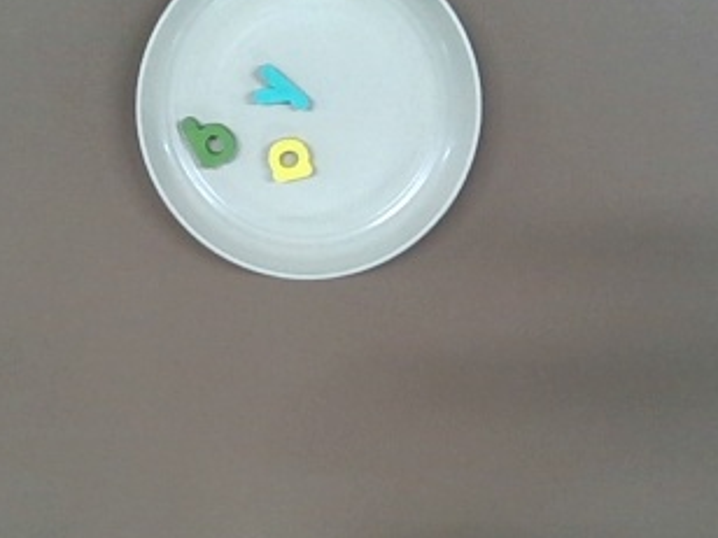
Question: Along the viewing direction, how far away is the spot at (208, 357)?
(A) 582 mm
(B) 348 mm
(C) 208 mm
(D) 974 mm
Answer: A

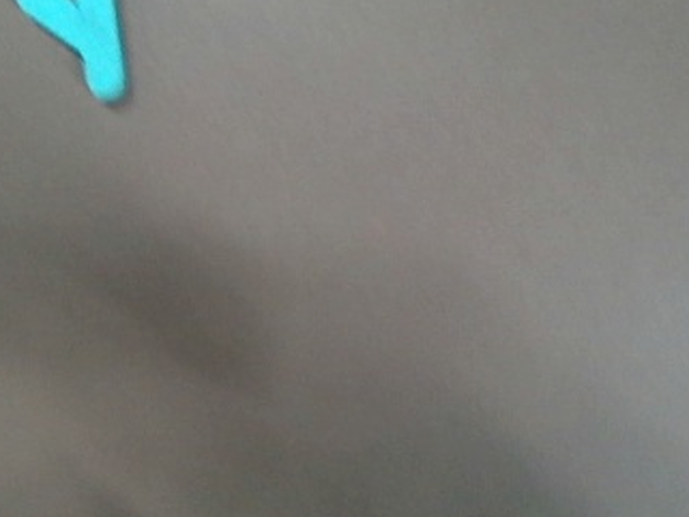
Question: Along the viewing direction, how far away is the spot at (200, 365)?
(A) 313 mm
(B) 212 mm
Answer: B

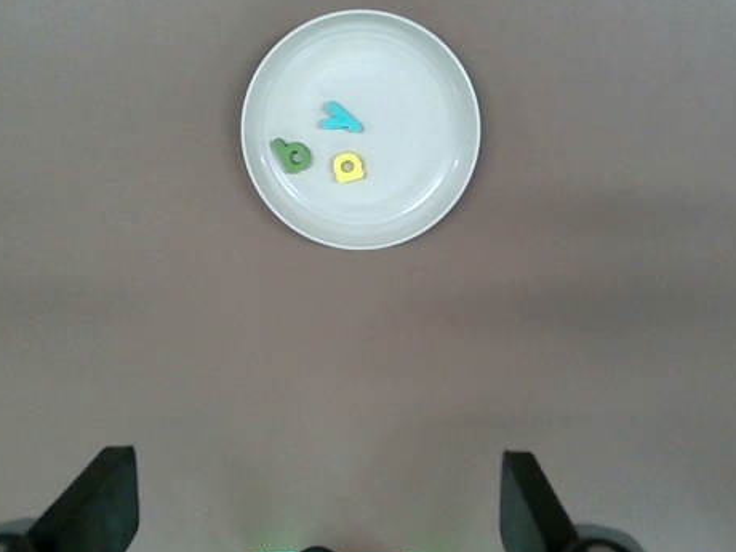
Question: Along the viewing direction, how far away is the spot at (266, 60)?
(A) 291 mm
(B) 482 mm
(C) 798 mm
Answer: B

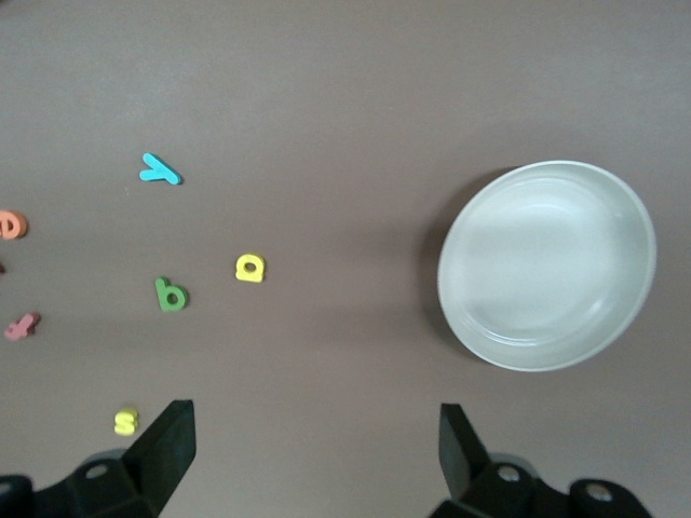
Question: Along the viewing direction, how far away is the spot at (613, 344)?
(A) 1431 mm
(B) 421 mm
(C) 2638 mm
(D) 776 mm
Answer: B

